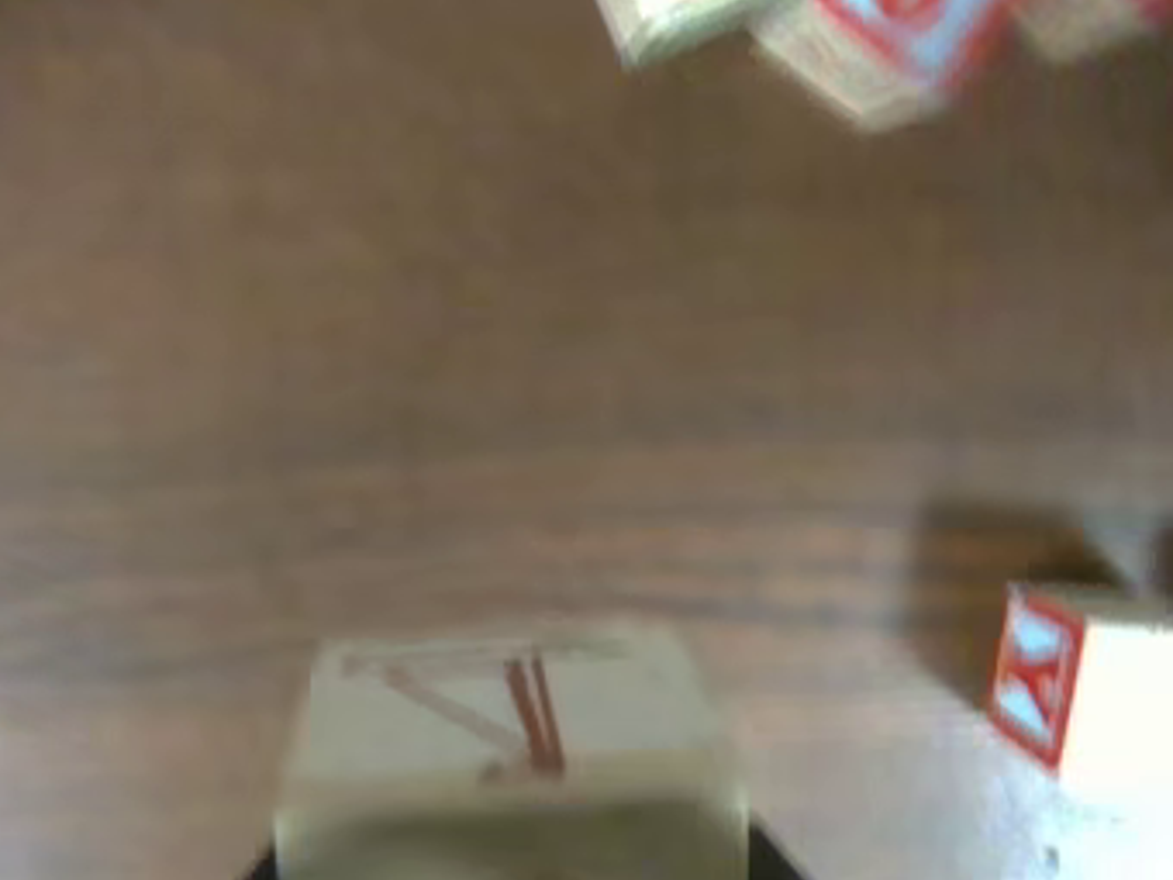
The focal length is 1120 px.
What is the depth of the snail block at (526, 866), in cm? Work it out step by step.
Real size ≈ 3.3 cm
Opposite edges: (281, 866), (743, 866)
Size in pixels = 743 - 281 = 462 px
Distance from the camera = focal length · real size / size in pixels = 1120 · 3.3 / 462 = 8.0 cm
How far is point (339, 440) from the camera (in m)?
0.21
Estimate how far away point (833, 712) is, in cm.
23.1
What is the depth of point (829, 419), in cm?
22.0
